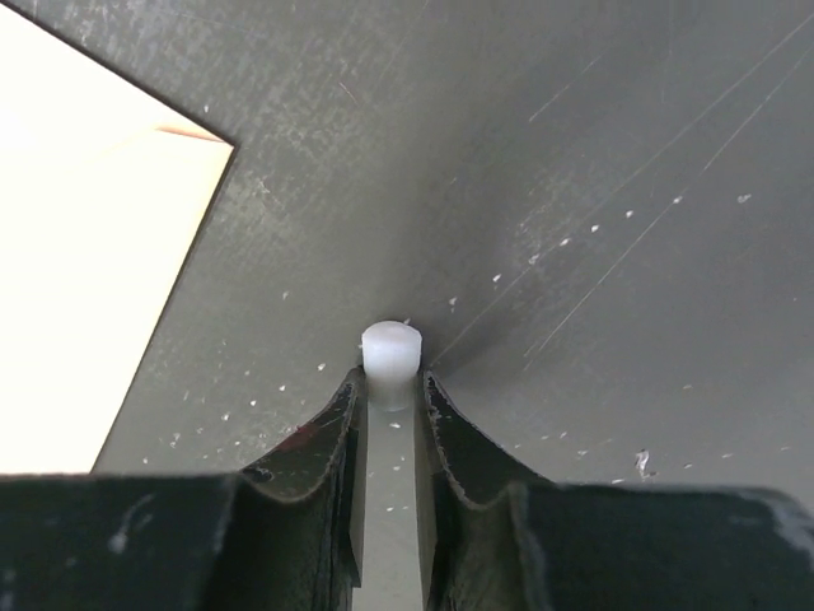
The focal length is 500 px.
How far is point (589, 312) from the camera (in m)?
0.138
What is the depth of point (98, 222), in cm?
13.1
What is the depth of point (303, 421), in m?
0.161
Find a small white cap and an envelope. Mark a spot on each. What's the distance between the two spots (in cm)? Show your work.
Small white cap: at (391, 344), depth ≈ 13.1 cm
Envelope: at (111, 177), depth ≈ 12.6 cm
Offset in the image plane ≈ 8.3 cm
Depth offset = 13.1 − 12.6 = 0.5 cm
Straight-line distance = √(offset in the image plane² + depth offset²) = √(8.3² + 0.5²) = 8.3 cm
